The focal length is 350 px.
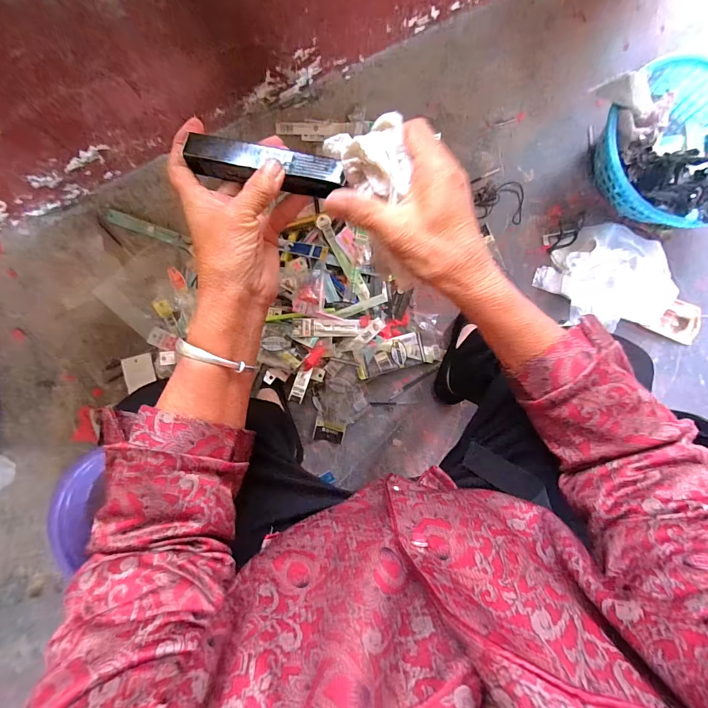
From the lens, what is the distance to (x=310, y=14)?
1.983ft

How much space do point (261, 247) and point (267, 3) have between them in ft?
1.891

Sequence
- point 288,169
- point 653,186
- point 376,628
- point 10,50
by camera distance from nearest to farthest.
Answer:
point 376,628, point 288,169, point 10,50, point 653,186

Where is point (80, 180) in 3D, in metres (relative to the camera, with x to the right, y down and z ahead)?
(-0.547, -0.347, 0.703)

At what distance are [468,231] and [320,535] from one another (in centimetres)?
23.4

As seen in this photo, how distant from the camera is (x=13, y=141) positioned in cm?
58.2

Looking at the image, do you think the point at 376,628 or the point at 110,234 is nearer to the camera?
the point at 376,628

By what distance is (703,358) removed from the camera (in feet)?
2.592

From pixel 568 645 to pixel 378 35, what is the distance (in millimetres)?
955

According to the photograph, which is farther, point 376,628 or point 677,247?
point 677,247

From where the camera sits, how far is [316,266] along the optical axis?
72.4cm

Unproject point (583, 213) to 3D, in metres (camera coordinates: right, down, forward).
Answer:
(0.502, -0.308, 0.769)

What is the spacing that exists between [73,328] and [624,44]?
1358 mm

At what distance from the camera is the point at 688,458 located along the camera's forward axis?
232 millimetres

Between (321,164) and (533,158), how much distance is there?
715 millimetres

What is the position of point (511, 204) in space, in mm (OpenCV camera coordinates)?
(341, -324, 762)

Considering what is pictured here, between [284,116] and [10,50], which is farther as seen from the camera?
[284,116]

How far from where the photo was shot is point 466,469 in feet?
1.238

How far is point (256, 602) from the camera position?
19.2cm

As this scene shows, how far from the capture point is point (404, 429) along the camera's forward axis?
0.754m

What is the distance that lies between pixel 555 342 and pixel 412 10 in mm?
818

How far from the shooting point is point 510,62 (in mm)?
780

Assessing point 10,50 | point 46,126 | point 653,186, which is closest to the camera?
point 10,50
